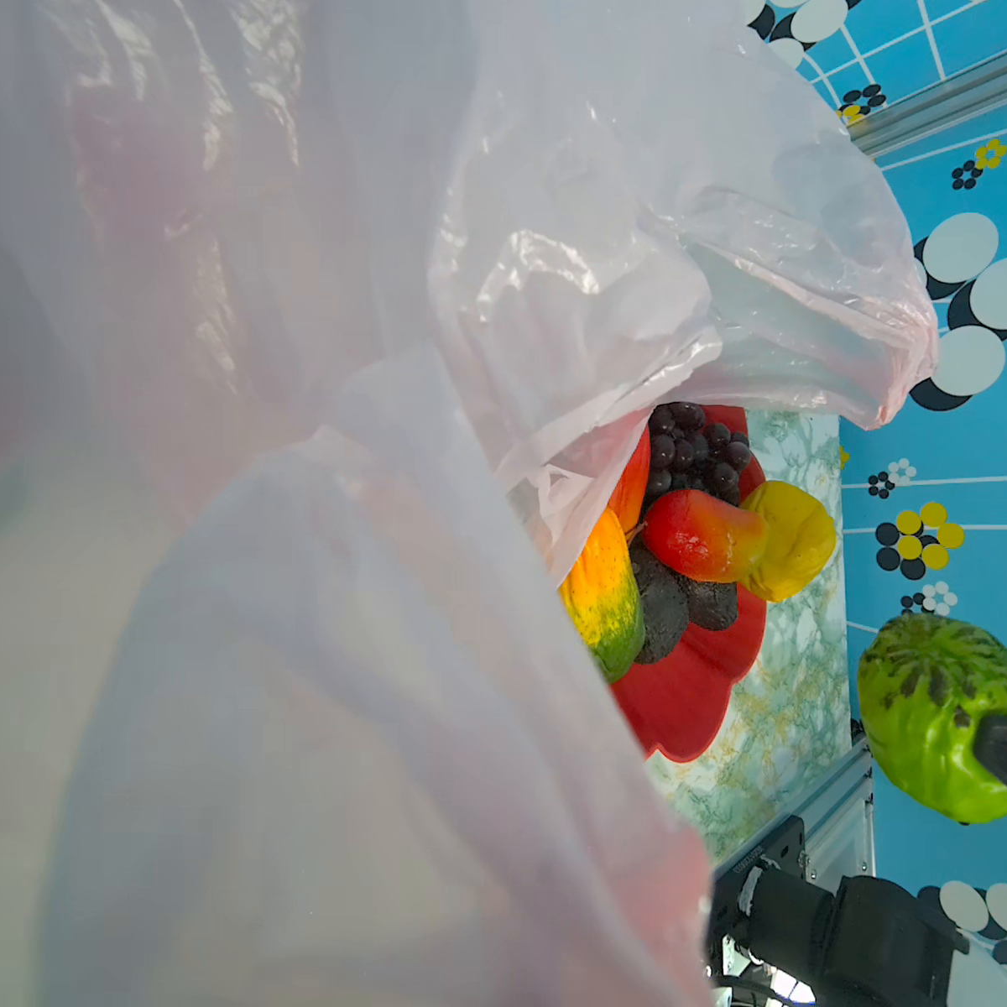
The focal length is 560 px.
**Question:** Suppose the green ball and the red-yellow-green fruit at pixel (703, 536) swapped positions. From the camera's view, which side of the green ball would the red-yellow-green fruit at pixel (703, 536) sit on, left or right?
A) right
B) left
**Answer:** A)

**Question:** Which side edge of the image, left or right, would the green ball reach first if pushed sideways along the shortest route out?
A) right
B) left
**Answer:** A)

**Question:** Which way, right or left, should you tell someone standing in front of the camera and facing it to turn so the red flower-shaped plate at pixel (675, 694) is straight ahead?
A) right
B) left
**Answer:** B)

